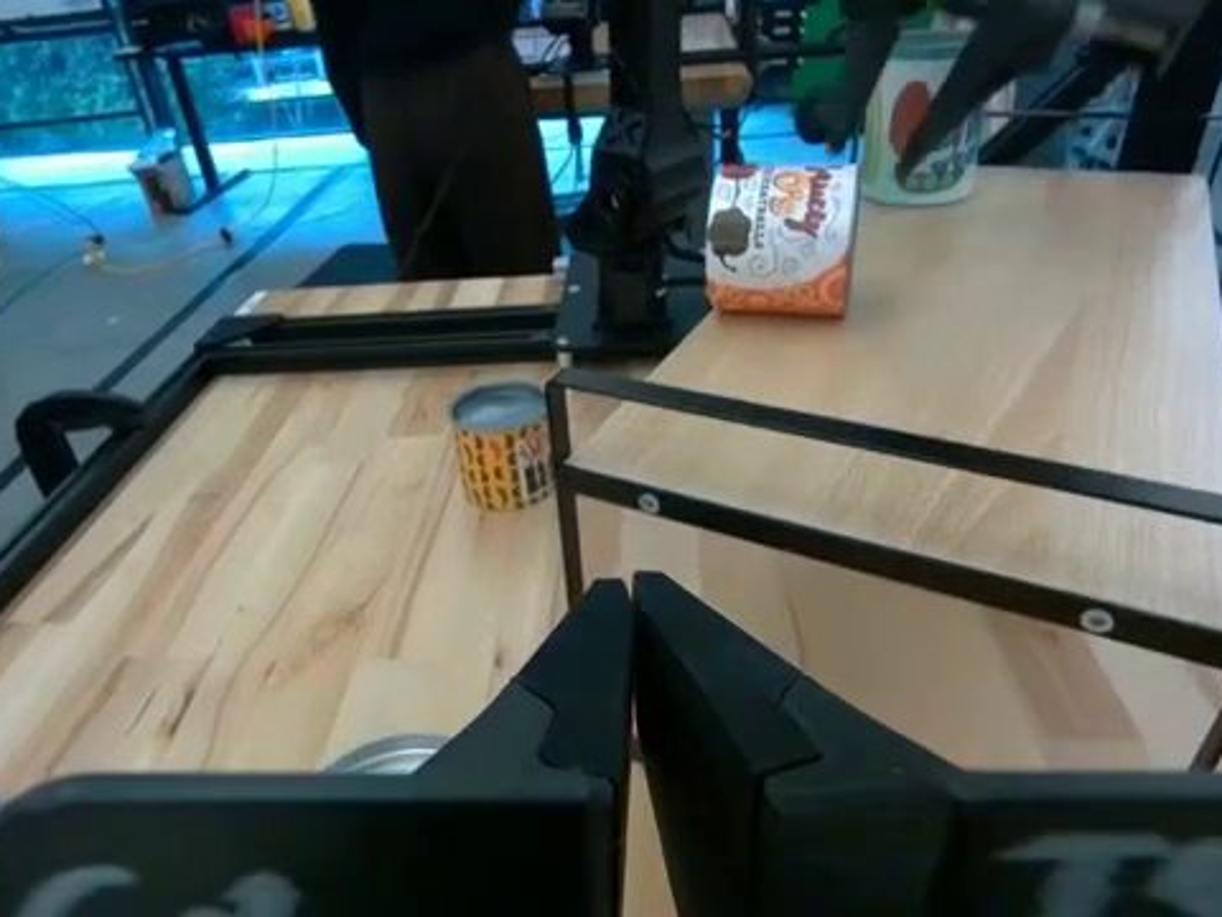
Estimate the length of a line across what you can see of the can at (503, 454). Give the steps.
Physical size ≈ 7.7 cm
Edges: (495, 386), (510, 508)
Apparent size = √((510 - 495)² + (508 - 386)²) = 123 px
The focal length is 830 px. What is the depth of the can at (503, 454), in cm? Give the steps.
Distance from the camera = focal length · physical size / apparent size = 830 · 7.7 / 123 = 52.0 cm
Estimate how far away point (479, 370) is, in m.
0.67
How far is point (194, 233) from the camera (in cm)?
366.0
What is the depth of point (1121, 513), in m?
0.24
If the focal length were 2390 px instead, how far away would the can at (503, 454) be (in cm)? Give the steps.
Distance from the camera = focal length · physical size / apparent size = 2390 · 7.7 / 123 = 149.6 cm
